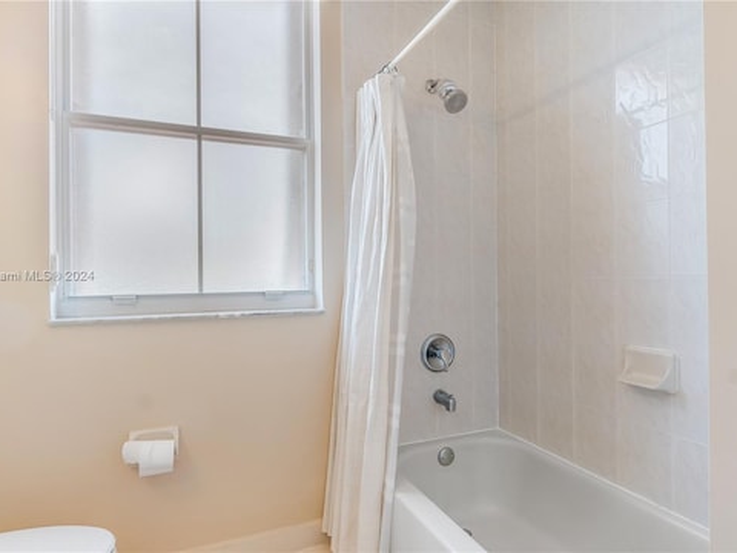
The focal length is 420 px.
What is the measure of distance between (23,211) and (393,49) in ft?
4.86

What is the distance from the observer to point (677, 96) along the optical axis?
3.96ft

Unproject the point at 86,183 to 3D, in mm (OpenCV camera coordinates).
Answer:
(-963, -319, 1501)

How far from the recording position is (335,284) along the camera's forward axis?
1705 millimetres

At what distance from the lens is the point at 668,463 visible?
1256 millimetres

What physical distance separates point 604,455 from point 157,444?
1.53 meters

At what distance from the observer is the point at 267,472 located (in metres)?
1.63

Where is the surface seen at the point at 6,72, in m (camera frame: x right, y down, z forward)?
(-1.11, -0.63, 1.36)

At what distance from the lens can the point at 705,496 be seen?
3.77ft

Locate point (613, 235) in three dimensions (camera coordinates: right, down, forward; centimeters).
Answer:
(85, -14, 142)

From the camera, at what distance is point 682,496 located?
1217 millimetres

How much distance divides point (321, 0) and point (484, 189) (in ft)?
3.43

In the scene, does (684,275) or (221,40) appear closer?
(684,275)

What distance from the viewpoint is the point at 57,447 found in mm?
1403

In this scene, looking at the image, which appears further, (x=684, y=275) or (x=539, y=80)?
(x=539, y=80)

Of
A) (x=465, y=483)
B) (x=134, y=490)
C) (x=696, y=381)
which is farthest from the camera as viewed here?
(x=465, y=483)

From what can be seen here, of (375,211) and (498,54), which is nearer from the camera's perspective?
(375,211)

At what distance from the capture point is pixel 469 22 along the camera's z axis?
76.6 inches

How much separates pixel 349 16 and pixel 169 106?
80 cm

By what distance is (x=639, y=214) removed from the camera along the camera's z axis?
1.34 m

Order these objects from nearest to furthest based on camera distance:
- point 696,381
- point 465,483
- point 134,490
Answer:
point 696,381 → point 134,490 → point 465,483

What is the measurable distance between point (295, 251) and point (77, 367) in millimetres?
827

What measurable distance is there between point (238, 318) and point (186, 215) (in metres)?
0.43
